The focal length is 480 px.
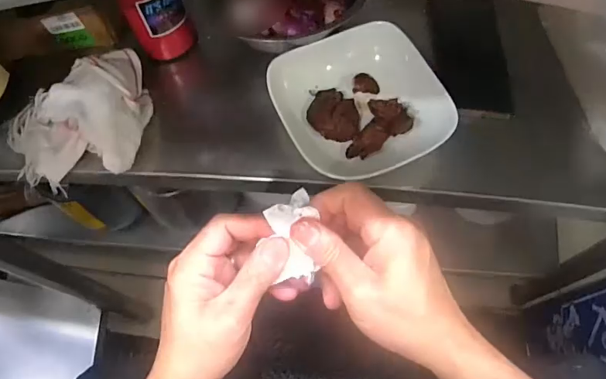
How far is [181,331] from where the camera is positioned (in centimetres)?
29.0

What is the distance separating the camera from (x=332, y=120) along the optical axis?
1.431 feet

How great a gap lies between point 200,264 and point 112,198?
45.9 centimetres

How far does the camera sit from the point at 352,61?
0.456 m

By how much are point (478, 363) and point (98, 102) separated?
38.3 centimetres

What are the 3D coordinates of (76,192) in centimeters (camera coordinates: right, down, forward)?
(-34.6, 0.0, 67.4)

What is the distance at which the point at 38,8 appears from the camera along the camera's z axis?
45.8 centimetres

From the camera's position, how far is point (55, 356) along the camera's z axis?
752 millimetres

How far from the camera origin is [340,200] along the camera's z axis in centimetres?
31.0

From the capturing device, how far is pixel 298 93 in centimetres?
45.9

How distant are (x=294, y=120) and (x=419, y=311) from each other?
0.230 metres

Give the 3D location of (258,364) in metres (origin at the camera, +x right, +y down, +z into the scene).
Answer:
(-0.080, 0.323, 0.839)

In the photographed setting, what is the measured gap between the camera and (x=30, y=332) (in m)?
0.769

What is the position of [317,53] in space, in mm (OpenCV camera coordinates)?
(15, -132, 450)

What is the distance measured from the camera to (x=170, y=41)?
0.484 m

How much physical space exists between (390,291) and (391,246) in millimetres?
27
